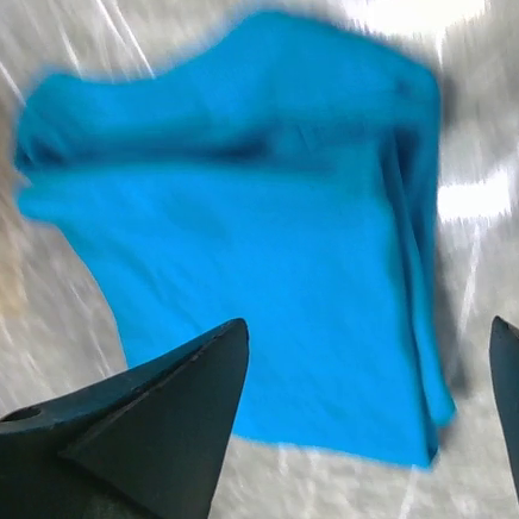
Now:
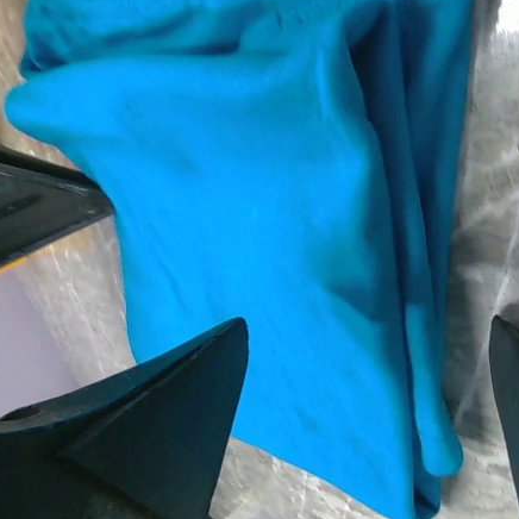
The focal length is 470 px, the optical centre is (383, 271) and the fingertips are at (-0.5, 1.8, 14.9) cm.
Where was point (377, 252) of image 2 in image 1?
[396, 280]
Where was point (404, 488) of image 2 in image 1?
[422, 440]
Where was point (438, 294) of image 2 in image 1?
[431, 301]
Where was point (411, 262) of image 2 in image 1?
[415, 282]
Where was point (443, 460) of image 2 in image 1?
[447, 412]
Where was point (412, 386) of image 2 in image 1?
[420, 367]
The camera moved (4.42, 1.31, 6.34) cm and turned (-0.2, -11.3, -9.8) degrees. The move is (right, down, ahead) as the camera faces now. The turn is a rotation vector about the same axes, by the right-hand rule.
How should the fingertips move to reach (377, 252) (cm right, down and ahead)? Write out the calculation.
In image 1: (396, 280)
Lens distortion: small
Without the rotation = (396, 280) rotated by (0.2, 11.3, 9.8) degrees = (488, 289)
Shift in x = 488 - 377 = 111 px
Pixels from centre = 488 - 383 = 105 px
Depth = (focal length * move right - pixels from centre * move ahead) / shift = (470 * 4.42 - 105 * 6.34) / 111 = (2077.4 - 665.7) / 111 = 1411.7 / 111 = 12.7 cm
Right of the camera = (x - centre x) * depth / focal length = (377 - 383) * 12.7 / 470 = -0.2 cm
Down from the camera = (y - centre y) * depth / focal length = (252 - 271) * 12.7 / 470 = -0.5 cm
From the fingertips = (right, down, depth) - fingertips = (-0.2, -0.5, 12.7) - (-0.5, 1.8, 14.9) = (0.3, -2.3, -2.2) cm
Is that point where the fingertips would close? no
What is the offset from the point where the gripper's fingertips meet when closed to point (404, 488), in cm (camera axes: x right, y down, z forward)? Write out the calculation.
In image 1: (422, 440)
Lens distortion: small
Without the rotation = (422, 440) rotated by (0.2, 11.3, 9.8) degrees = (487, 456)
Shift in x = 487 - 404 = 83 px
Pixels from centre = 487 - 383 = 104 px
Depth = (focal length * move right - pixels from centre * move ahead) / shift = (470 * 4.42 - 104 * 6.34) / 83 = (2077.4 - 659.36) / 83 = 1418.04 / 83 = 17.1 cm
Right of the camera = (x - centre x) * depth / focal length = (404 - 383) * 17.1 / 470 = 0.8 cm
Down from the camera = (y - centre y) * depth / focal length = (488 - 271) * 17.1 / 470 = 7.9 cm
From the fingertips = (right, down, depth) - fingertips = (0.8, 7.9, 17.1) - (-0.5, 1.8, 14.9) = (1.3, 6.1, 2.2) cm
Is that point where the fingertips would close? no
